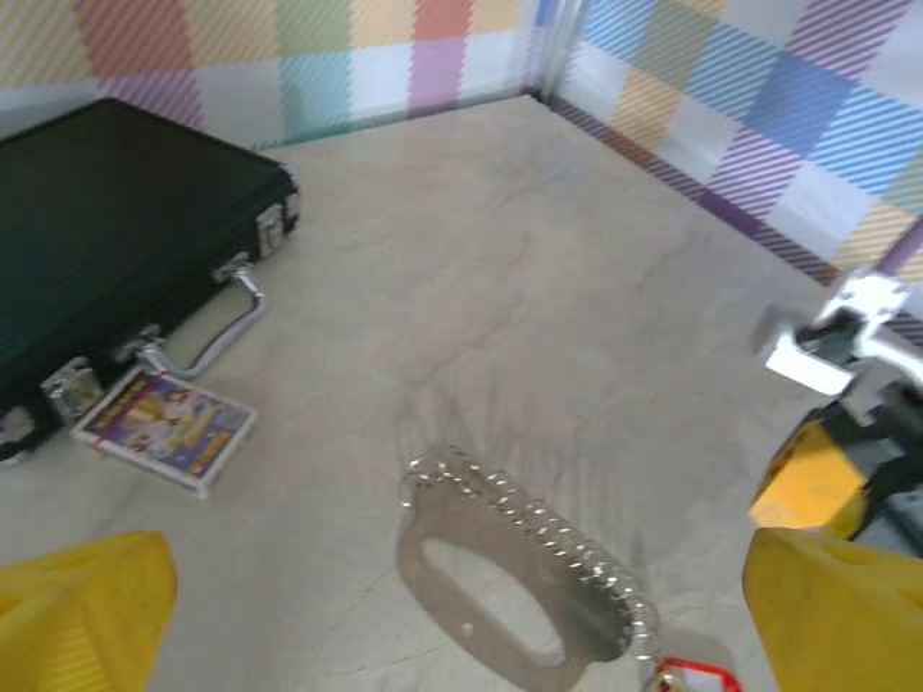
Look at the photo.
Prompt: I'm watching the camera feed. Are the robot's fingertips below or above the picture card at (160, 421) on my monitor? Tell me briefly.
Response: In the photo, the robot's fingertips are below the picture card at (160, 421).

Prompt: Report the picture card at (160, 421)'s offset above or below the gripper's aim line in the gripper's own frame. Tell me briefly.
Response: It's 12.1 centimeters down in the gripper's frame.

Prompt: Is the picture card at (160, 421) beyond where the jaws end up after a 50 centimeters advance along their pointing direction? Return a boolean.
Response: false

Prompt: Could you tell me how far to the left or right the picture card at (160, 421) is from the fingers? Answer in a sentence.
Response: Laterally, the picture card at (160, 421) lies away from the gripper tips by 18.1 centimeters to the left.

